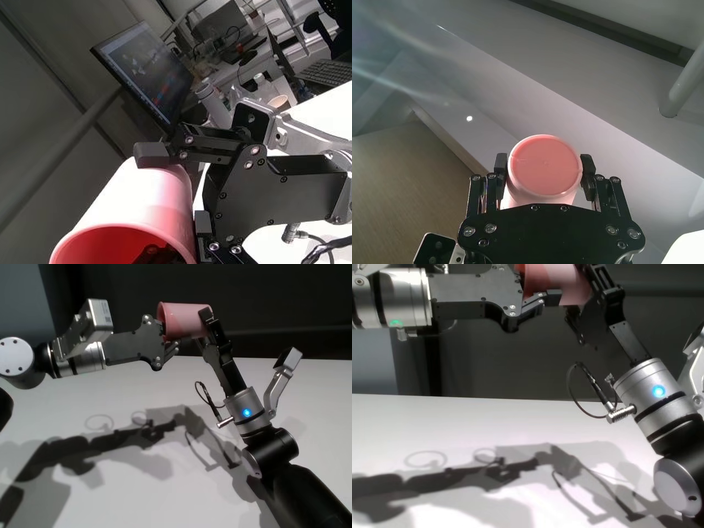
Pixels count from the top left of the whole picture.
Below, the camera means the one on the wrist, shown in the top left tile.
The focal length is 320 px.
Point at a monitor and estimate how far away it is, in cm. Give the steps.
Pixel: (148, 77)
Edge pixels: (115, 35), (182, 105)
Apparent size = √((182 − 115)² + (105 − 35)²) = 97 px
True size ≈ 37.5 cm
Distance = focal length × true size / apparent size = 320 × 37.5 / 97 = 123.7 cm
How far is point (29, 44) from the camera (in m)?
1.309
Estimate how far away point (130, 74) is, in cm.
107.9
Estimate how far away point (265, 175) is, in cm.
19.3
